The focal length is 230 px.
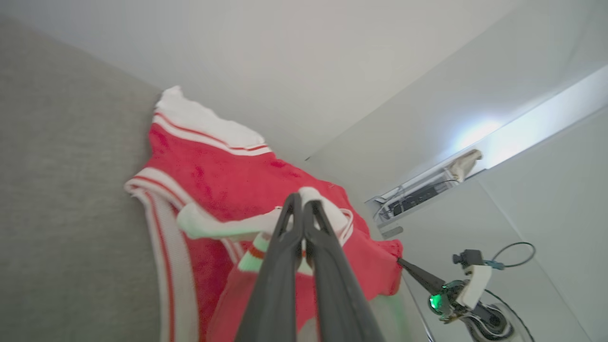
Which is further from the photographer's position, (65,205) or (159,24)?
(159,24)

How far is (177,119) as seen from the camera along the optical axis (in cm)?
26.9

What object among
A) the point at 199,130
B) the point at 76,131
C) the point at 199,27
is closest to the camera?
the point at 76,131

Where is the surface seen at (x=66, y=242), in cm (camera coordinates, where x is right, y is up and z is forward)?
(-14.3, -4.9, 13.5)

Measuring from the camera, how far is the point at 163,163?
21.3cm

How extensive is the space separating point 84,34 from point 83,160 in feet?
0.936

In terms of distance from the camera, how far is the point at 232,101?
20.87 inches

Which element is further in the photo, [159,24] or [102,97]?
[159,24]

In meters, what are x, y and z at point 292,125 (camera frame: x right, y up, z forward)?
(-0.030, 0.105, 0.669)

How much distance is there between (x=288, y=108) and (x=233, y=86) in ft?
0.522

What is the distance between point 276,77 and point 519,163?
1.096 meters

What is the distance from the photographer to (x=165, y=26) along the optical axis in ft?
1.193

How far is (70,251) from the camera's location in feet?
0.439

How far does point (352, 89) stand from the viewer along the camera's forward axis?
635 millimetres

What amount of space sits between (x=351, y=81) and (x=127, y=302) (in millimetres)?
607

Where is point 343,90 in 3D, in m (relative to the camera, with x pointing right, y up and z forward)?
(0.108, 0.192, 0.627)

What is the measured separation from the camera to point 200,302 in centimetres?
16.7

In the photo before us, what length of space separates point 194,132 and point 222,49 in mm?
234

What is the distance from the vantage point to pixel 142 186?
0.187 meters

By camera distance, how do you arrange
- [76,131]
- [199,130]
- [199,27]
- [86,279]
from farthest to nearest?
[199,27] > [199,130] > [76,131] > [86,279]

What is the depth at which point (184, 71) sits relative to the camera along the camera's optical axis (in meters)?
0.435

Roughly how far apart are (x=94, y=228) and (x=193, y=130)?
0.147m
